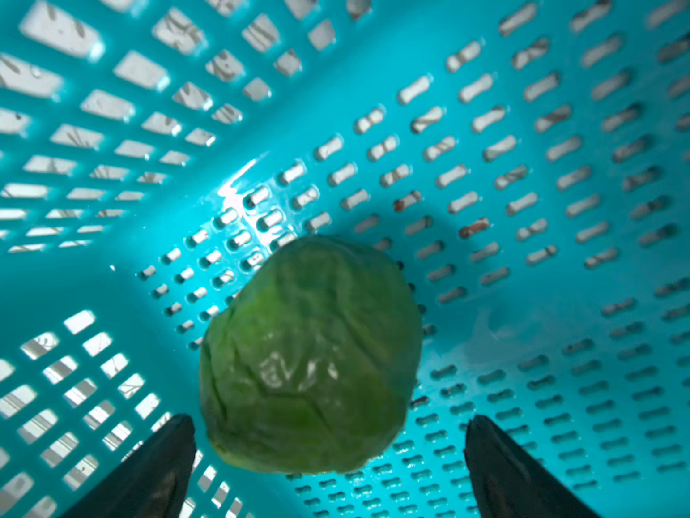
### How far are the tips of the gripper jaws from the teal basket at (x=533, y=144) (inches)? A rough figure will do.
About 4 inches.

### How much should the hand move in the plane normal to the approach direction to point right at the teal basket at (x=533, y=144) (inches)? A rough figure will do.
Right by 2 inches, up by 3 inches.

